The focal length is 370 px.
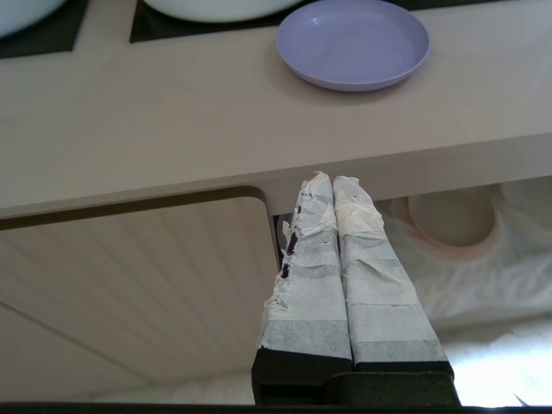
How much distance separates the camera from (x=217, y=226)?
1.520 ft

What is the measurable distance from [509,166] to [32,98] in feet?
2.02

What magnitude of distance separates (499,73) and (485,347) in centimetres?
92.3

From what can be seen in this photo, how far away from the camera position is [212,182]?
40.6 centimetres

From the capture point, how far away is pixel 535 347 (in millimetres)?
1055

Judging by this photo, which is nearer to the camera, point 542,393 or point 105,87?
point 105,87

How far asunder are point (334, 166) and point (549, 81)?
304 mm

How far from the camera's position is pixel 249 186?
423 millimetres

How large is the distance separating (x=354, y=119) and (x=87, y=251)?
37.2 cm

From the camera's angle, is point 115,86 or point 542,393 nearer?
point 115,86

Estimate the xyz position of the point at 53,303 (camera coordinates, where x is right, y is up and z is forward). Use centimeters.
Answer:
(-34.8, -15.1, 60.4)

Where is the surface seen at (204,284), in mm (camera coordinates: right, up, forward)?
(-109, -122, 591)

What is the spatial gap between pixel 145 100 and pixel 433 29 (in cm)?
41.3

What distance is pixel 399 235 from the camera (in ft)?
2.63

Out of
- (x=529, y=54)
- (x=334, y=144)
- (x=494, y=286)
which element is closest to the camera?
(x=334, y=144)

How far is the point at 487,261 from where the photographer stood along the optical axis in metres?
0.77

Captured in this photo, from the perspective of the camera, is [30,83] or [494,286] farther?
[494,286]

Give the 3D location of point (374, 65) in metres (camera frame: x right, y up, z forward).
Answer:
(0.128, 0.183, 0.476)

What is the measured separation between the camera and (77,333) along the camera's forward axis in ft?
2.34

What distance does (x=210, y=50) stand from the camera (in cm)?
53.0

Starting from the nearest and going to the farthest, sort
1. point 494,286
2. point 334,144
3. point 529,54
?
1. point 334,144
2. point 529,54
3. point 494,286

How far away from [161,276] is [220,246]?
12.0 cm

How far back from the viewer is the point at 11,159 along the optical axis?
451 millimetres
